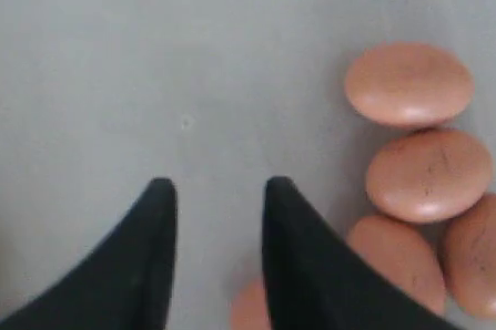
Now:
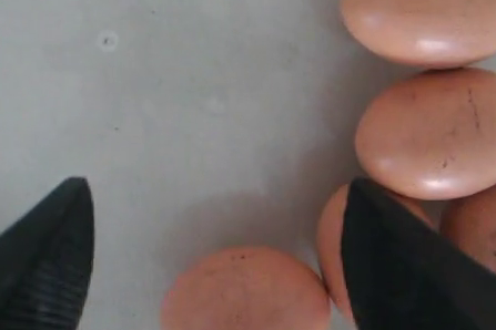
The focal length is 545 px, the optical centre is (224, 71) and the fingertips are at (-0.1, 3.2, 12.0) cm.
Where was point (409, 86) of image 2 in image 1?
[398, 142]
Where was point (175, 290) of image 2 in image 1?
[239, 305]
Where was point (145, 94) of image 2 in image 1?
[211, 160]
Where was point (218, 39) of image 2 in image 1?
[261, 119]
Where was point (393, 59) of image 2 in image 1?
[386, 123]
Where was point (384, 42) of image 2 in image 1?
[378, 112]
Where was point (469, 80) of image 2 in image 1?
[439, 135]
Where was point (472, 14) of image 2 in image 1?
[435, 89]
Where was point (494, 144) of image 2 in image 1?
[460, 176]
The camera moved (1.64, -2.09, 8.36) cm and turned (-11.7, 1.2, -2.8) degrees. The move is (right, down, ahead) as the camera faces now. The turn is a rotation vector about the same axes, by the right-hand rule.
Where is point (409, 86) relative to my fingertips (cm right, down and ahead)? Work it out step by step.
Same point in image 1: (398, 142)
Lens distortion: small
Corrected for the turn = (398, 142) rotated by (11.7, -1.2, 2.8) degrees = (383, 38)
Parallax in y = 38 - 86 = -48 px
Pixels from centre = 38 - 71 = -33 px
Depth = (focal length * move down - pixels from centre * move ahead) / parallax = (545 * (-2.09) - (-33) * 8.36) / (-48) = (-1139.05 - (-275.88)) / (-48) = -863.17 / (-48) = 18.0 cm
Right of the camera = (x - centre x) * depth / focal length = (409 - 224) * 18.0 / 545 = 6.1 cm
Down from the camera = (y - centre y) * depth / focal length = (86 - 71) * 18.0 / 545 = 0.5 cm
Offset = (right, down, depth) - fingertips = (6.1, 0.5, 18.0) - (-0.1, 3.2, 12.0) = (6.2, -2.7, 6.0) cm
Is that point where the fingertips would close? no
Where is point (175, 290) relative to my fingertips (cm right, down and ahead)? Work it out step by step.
Same point in image 1: (239, 305)
Lens distortion: small
Corrected for the turn = (239, 305) rotated by (11.7, -1.2, 2.8) degrees = (219, 182)
Parallax in y = 182 - 290 = -108 px
Pixels from centre = 182 - 71 = 111 px
Depth = (focal length * move down - pixels from centre * move ahead) / parallax = (545 * (-2.09) - 111 * 8.36) / (-108) = (-1139.05 - 927.96) / (-108) = -2067.01 / (-108) = 19.1 cm
Right of the camera = (x - centre x) * depth / focal length = (175 - 224) * 19.1 / 545 = -1.7 cm
Down from the camera = (y - centre y) * depth / focal length = (290 - 71) * 19.1 / 545 = 7.7 cm
Offset = (right, down, depth) - fingertips = (-1.7, 7.7, 19.1) - (-0.1, 3.2, 12.0) = (-1.6, 4.5, 7.1) cm
Is that point where the fingertips would close? no
